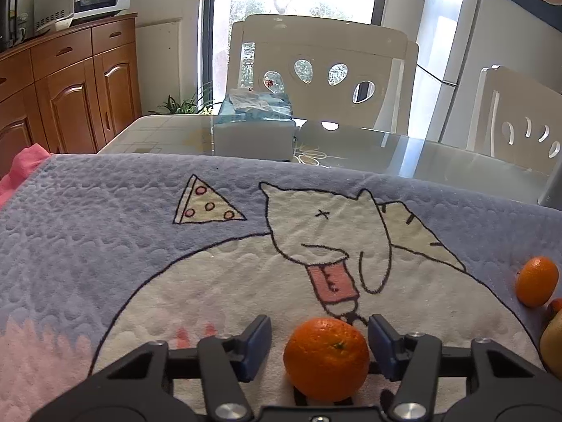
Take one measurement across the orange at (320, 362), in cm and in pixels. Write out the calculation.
True size ≈ 4.0 cm
Endpoints: (283, 362), (370, 362)
Apparent size = 370 - 283 = 87 px
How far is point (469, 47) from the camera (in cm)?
80.3
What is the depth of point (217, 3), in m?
1.272
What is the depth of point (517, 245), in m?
0.247
